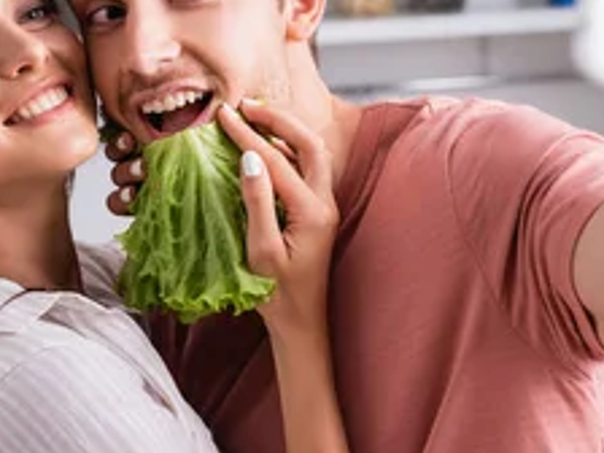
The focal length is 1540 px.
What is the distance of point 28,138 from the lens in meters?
1.43

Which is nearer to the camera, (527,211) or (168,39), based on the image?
(527,211)

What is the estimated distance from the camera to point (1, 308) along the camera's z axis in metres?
1.35

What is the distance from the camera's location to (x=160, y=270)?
1.34m

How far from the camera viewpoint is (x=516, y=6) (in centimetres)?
410

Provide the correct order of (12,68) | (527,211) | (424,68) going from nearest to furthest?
(527,211), (12,68), (424,68)

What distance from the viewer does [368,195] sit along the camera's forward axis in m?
1.33

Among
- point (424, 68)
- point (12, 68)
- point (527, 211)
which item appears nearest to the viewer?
point (527, 211)

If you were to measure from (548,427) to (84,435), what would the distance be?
0.37 meters

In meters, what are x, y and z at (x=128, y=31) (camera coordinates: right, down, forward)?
(-0.16, -0.18, 1.41)

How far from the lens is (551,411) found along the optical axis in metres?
1.21

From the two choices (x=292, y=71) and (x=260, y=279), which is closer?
(x=260, y=279)

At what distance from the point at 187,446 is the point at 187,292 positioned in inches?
5.2

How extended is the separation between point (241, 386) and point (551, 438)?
0.34 metres

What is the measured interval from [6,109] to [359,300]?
387mm

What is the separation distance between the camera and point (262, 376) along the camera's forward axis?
1.42 meters

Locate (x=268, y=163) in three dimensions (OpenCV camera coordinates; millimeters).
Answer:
(-28, -52, 1274)

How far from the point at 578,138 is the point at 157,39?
1.39 feet

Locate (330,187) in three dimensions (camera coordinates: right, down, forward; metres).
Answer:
(0.02, -0.03, 1.32)

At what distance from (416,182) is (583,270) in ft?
0.77

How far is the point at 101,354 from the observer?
1.30m

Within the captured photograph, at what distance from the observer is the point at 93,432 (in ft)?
4.08
